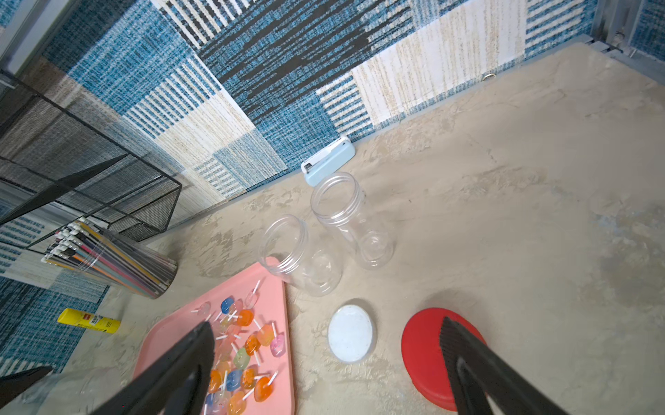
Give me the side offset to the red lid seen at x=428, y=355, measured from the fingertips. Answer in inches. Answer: Right by 3.3 inches.
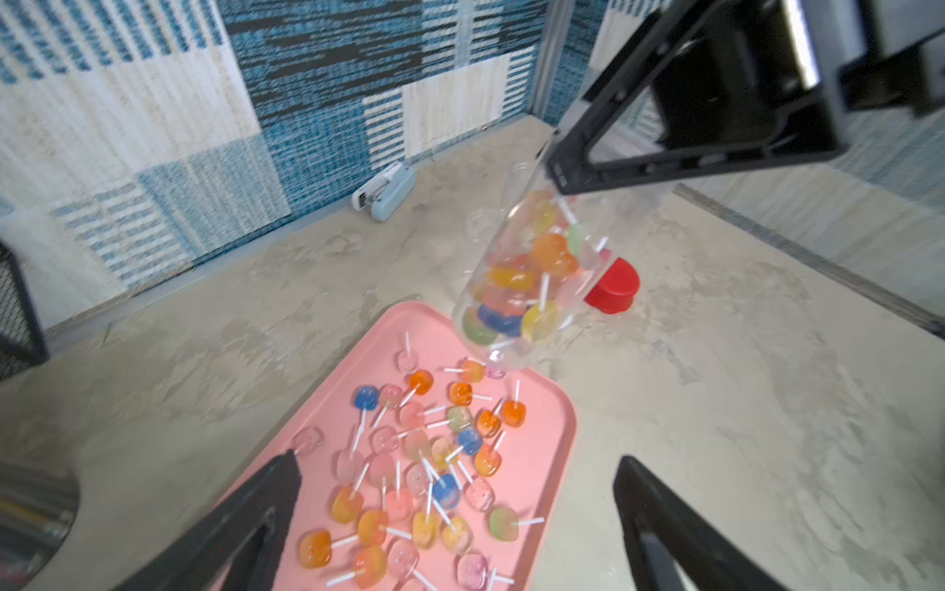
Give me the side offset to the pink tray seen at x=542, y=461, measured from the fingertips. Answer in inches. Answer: Right by 3.0 inches.
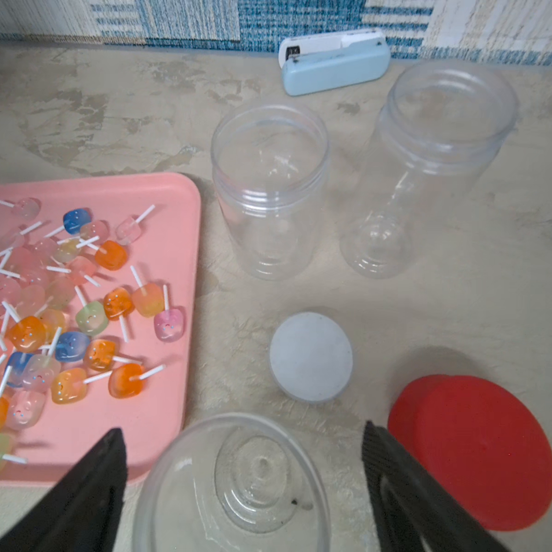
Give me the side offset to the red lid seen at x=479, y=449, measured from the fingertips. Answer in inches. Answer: Right by 4.6 inches.
